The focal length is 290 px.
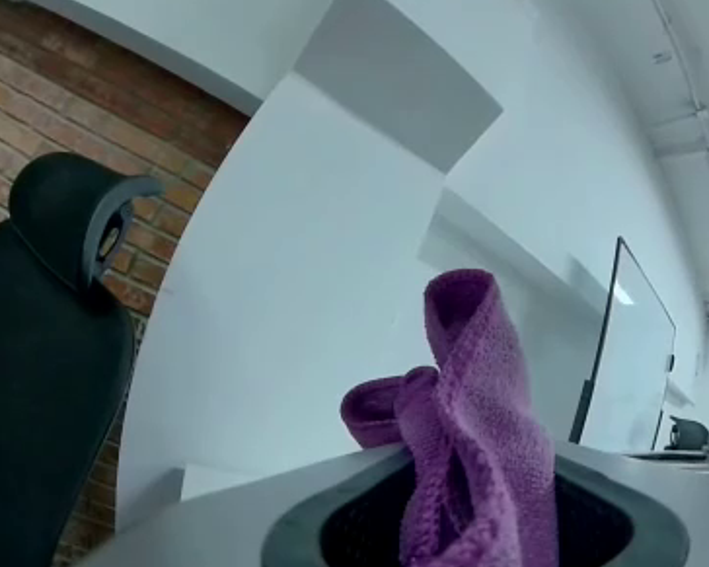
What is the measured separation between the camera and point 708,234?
151.5cm

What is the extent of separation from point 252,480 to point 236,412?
12.2 cm

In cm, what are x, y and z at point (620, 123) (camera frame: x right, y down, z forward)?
(144.3, -99.6, 111.9)

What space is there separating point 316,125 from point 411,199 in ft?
0.797

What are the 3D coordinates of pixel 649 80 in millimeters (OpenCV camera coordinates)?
(1683, -1363, 1006)

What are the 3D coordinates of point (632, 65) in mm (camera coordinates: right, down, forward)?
(1535, -1429, 1021)

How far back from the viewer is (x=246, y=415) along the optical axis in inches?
19.89

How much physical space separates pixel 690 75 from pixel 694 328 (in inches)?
122.48

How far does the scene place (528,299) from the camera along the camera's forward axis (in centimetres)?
98.9

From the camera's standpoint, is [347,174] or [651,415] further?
[651,415]

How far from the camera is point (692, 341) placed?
6.297 feet

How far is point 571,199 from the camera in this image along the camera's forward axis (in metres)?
0.890

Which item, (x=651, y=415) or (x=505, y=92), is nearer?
(x=505, y=92)

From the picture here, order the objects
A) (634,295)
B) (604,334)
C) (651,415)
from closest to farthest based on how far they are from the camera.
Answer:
(604,334) → (634,295) → (651,415)

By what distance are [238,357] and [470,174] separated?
671 mm

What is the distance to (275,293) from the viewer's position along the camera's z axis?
53.1 cm

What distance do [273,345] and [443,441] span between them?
48.5 cm

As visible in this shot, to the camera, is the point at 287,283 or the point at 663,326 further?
the point at 663,326

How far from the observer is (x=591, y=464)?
0.057 meters

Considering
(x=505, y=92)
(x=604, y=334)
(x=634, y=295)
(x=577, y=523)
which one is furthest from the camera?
(x=634, y=295)

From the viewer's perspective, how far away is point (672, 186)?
1465 mm

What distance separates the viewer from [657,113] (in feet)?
3.707

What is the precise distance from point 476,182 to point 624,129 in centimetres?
145.7
